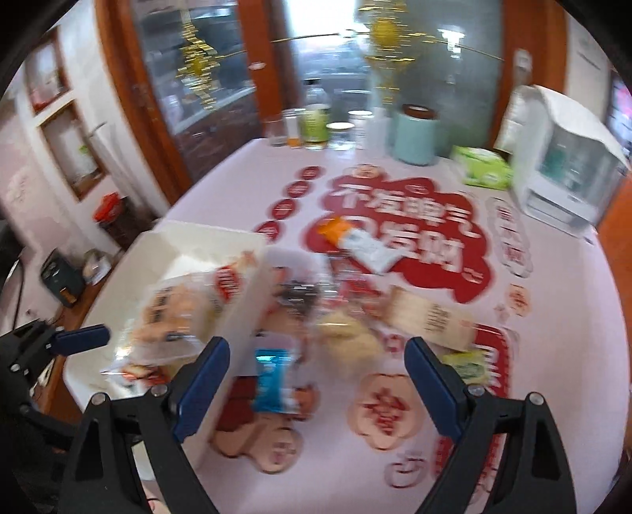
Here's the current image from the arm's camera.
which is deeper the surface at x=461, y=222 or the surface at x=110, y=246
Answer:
surface at x=110, y=246
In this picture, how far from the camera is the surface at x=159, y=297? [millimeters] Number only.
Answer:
226
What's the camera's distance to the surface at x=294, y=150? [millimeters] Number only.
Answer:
605
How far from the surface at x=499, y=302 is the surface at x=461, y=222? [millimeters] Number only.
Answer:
172
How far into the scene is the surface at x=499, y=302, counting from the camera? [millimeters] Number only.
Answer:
285
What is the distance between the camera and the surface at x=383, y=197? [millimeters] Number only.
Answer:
444
